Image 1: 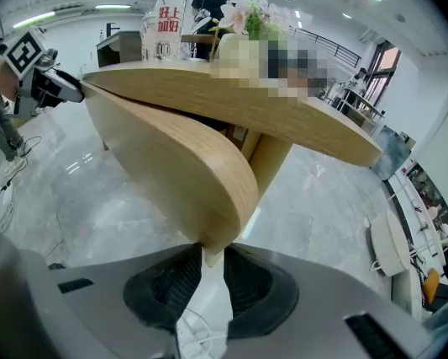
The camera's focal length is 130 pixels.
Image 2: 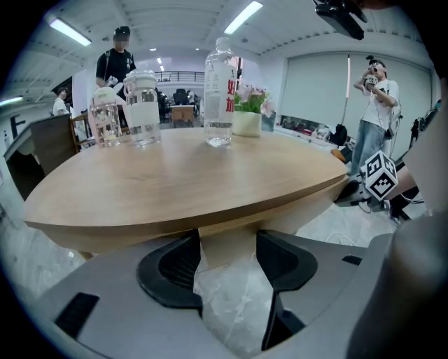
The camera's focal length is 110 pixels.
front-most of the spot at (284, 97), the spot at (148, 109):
the spot at (148, 109)
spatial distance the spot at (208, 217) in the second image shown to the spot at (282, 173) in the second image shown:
4.1 inches
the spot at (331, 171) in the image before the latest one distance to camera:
38.5 inches
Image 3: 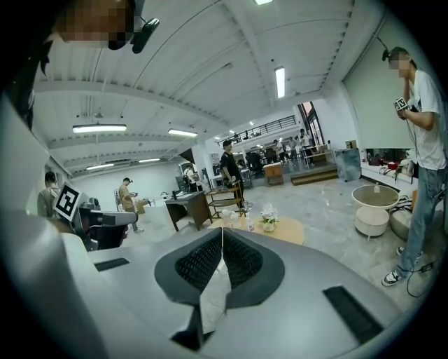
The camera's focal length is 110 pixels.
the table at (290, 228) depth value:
30.4 inches
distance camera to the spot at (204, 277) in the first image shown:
13.3 inches
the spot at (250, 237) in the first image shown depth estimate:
17.9 inches
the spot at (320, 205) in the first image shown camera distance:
26.0 inches
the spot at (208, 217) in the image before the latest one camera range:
2.9 inches
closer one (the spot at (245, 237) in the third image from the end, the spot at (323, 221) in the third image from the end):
the spot at (245, 237) in the third image from the end
